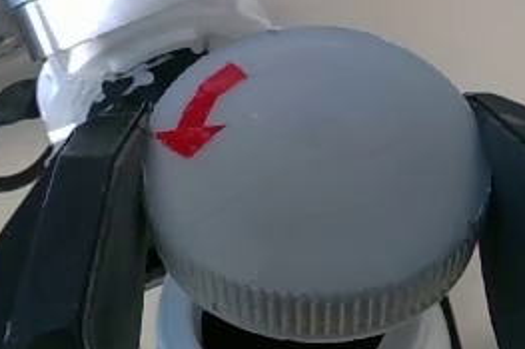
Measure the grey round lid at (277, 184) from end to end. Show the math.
True span ≈ 4.9 cm
Opposite edges: (146, 184), (488, 184)
Apparent span = 488 - 146 = 342 px
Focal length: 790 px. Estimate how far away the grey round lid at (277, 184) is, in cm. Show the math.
Depth = focal length * true span / apparent span = 790 * 4.9 / 342 = 11.3 cm
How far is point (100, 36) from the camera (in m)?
0.180
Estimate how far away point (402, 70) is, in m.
0.125
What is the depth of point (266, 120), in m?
0.120
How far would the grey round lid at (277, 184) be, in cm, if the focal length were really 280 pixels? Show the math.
Depth = focal length * true span / apparent span = 280 * 4.9 / 342 = 4.0 cm
